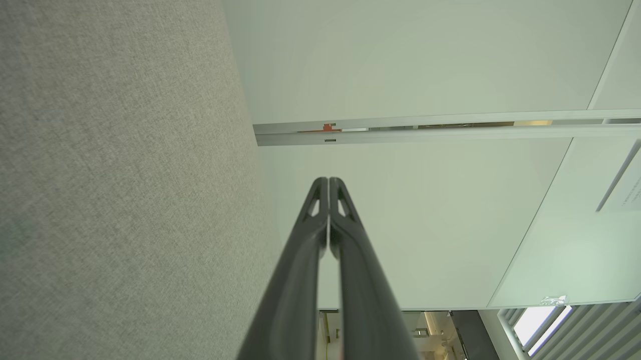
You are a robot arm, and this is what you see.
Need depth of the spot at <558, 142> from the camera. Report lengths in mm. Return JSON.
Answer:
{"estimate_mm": 710}
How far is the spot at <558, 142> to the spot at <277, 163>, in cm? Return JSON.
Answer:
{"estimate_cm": 87.6}
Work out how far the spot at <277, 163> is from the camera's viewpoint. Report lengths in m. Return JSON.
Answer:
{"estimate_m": 0.825}
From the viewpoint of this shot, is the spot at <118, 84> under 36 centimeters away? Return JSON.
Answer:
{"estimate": true}
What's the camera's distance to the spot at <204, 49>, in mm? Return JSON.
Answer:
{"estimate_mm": 264}
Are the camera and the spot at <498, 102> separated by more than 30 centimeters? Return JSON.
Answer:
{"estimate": true}
